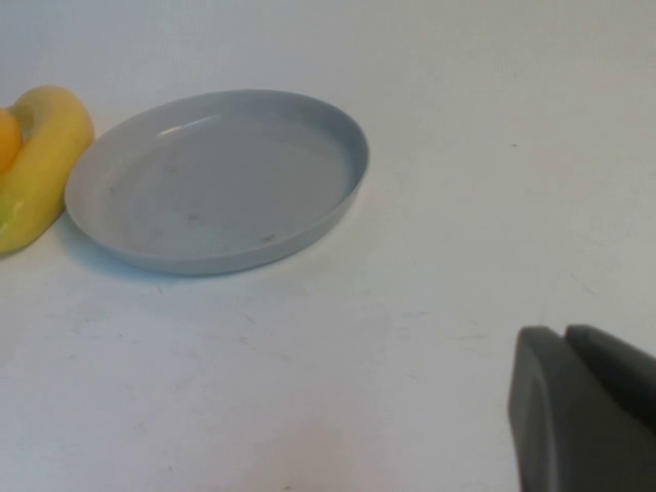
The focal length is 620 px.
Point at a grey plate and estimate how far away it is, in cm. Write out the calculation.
Pixel: (221, 181)
Opposite edges: (68, 210), (367, 155)
Size in the image = √((367 - 68)² + (210 - 155)²) = 304 px
True size ≈ 18.9 cm
Distance from the camera = focal length · true size / size in the image = 620 · 18.9 / 304 = 38.5 cm
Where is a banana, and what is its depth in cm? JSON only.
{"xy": [55, 122], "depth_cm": 43.1}
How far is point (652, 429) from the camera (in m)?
0.08
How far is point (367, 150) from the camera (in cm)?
40.2
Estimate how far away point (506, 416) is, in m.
0.27
